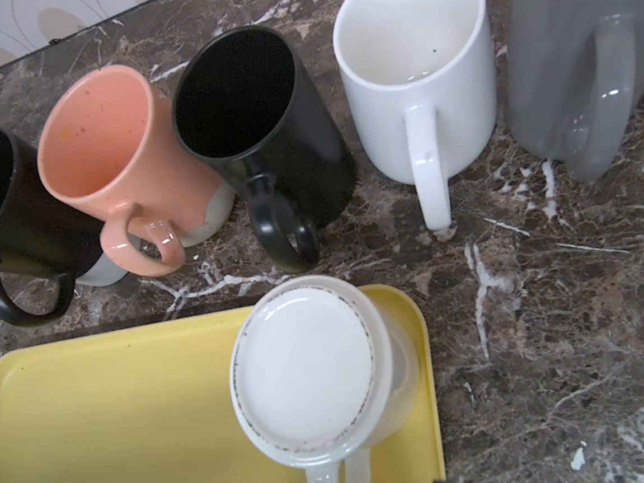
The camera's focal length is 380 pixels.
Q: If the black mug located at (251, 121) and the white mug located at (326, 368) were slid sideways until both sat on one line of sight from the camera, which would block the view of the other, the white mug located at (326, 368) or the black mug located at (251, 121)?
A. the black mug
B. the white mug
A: B
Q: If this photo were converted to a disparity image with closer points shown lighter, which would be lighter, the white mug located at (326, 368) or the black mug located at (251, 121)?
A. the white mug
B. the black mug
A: A
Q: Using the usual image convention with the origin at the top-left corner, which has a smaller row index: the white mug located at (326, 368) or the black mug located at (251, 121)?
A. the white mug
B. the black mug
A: B
